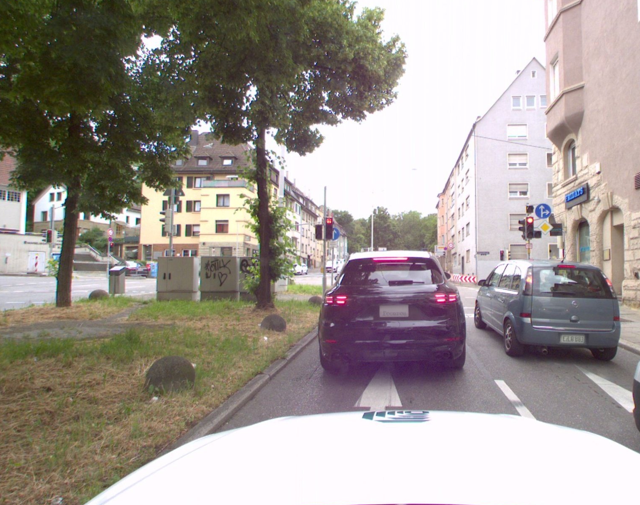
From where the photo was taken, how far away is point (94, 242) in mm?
62542

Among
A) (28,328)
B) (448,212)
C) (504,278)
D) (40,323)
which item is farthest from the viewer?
(448,212)

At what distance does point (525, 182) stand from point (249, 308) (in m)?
31.3

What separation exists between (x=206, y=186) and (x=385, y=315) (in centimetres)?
4838

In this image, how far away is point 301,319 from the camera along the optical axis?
31.9 feet

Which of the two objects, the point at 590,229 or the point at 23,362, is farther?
the point at 590,229

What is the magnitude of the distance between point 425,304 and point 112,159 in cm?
815

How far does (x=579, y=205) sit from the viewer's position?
13766 mm

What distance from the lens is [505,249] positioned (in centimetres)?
3123

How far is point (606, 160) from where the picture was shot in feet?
39.4

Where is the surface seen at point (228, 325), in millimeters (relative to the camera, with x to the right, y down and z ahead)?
(-1697, 1397, 8356)

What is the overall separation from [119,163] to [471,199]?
111 feet

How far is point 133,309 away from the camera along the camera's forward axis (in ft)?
38.2

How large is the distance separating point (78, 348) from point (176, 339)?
131 centimetres

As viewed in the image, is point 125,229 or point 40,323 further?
point 125,229

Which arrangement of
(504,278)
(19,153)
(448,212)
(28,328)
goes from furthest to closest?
(448,212), (19,153), (28,328), (504,278)

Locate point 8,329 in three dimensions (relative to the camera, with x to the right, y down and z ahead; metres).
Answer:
(-5.49, 1.39, 8.49)

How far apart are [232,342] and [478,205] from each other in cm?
3210

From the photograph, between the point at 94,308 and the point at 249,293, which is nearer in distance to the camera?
the point at 94,308

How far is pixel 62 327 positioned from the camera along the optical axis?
8620mm

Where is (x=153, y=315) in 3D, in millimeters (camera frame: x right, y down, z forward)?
(-3671, 1422, 10138)

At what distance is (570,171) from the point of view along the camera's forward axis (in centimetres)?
1529

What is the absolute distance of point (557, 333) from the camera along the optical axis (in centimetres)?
562
